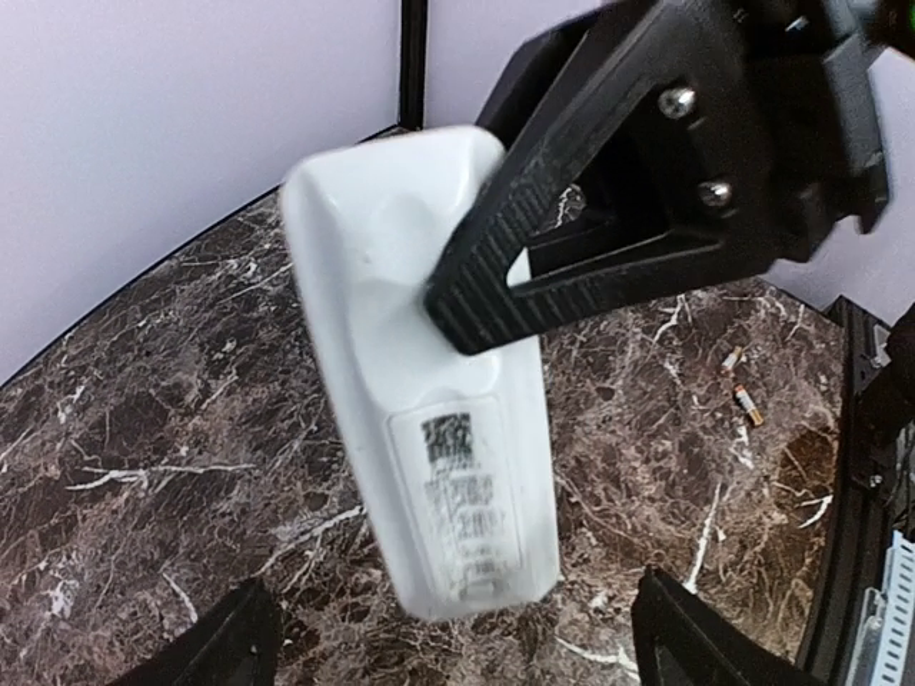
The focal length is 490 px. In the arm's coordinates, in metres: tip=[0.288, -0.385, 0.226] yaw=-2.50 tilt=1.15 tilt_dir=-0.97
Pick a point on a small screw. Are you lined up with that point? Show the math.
Small screw: at (678, 100)
Where the gripper would land, going straight down: (445, 633)
Error right in the picture ≈ 0.037 m
Error up in the picture ≈ 0.063 m
Picture right, in the arm's axes = (cos(yaw), sin(yaw)) = (cos(-2.50), sin(-2.50)) = (-0.801, -0.598)
Picture up, in the arm's axes = (-sin(yaw), cos(yaw)) = (0.598, -0.801)
Move = error right * picture right + error up * picture up = 0.037 * (-0.801, -0.598) + 0.063 * (0.598, -0.801) = (0.008, -0.073) m
New position = tip + move = (0.288, -0.385) + (0.008, -0.073) = (0.296, -0.458) m
Distance to move = sqrt(0.008^2 + (-0.073)^2) = 0.073 m
Lined up (within 0.02 m)? 0.073 >= 0.02, so no
